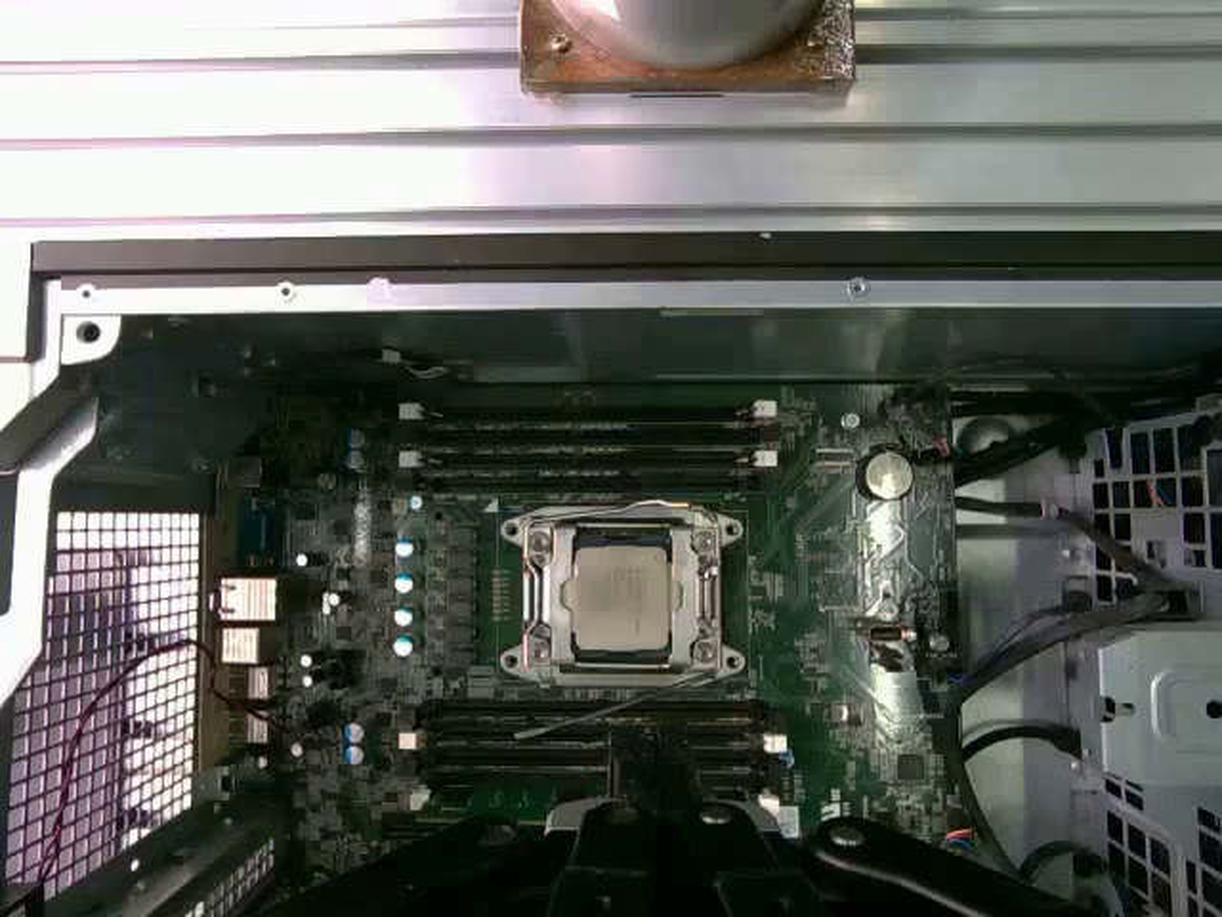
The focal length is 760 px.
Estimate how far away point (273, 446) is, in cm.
32.0
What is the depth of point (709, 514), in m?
0.319
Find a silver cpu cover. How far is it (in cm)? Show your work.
Pixel: (539, 598)
Edges: (525, 596), (721, 593)
Apparent size = sqrt((721 - 525)^2 + (596 - 593)^2) = 196 px
True size: about 8.2 cm
Distance from the camera = focal length * true size / apparent size = 760 * 8.2 / 196 = 31.8 cm
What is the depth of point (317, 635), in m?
0.317
